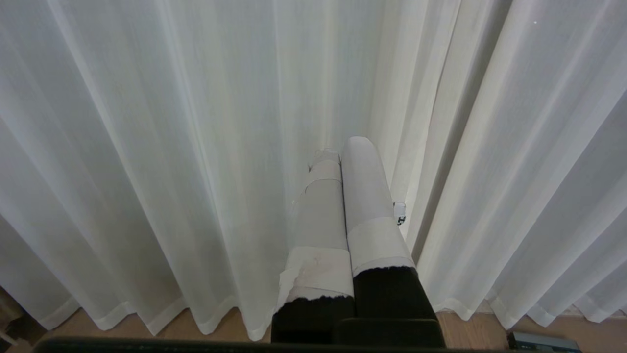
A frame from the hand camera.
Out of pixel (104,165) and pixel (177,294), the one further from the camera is pixel (177,294).
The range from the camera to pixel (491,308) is 1188 mm.
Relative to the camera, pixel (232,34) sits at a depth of 501 mm.
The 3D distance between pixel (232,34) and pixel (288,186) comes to 335 mm.
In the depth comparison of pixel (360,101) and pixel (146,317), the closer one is pixel (360,101).
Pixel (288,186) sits 717 mm from the camera.
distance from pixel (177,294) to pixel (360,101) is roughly 963 mm
